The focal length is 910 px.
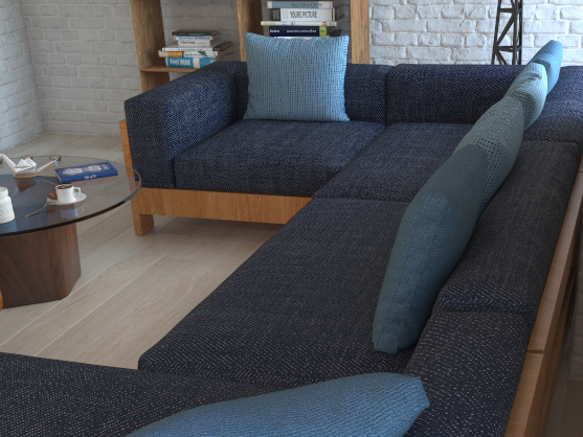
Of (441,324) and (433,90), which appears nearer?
(441,324)

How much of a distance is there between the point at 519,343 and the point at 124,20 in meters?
4.82

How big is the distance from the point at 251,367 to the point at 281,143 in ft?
7.01

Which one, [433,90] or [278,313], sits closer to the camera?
[278,313]

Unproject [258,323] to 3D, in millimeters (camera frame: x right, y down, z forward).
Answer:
(-89, 276, 2417)

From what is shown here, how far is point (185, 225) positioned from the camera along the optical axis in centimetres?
460

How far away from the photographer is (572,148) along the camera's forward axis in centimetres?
312

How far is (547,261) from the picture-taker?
229 cm

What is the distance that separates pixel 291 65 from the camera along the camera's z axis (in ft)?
15.2

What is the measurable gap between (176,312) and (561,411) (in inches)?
61.7

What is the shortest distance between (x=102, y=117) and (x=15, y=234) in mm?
3225

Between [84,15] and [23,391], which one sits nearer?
[23,391]

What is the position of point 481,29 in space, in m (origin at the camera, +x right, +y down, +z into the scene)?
(1.08, -1.04, 5.41)

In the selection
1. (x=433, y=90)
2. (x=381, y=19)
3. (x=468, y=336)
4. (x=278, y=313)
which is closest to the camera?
(x=468, y=336)

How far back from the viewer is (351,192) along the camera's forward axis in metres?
3.60

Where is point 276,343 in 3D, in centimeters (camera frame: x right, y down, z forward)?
(-4, 31, 232)

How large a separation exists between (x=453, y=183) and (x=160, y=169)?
2.30m

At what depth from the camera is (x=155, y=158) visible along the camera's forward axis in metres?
4.29

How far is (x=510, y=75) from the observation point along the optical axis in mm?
4449

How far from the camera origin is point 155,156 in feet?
14.1

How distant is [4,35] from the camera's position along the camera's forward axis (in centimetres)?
620

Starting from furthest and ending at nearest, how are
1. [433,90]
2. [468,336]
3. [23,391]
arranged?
[433,90]
[23,391]
[468,336]

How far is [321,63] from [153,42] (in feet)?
5.45
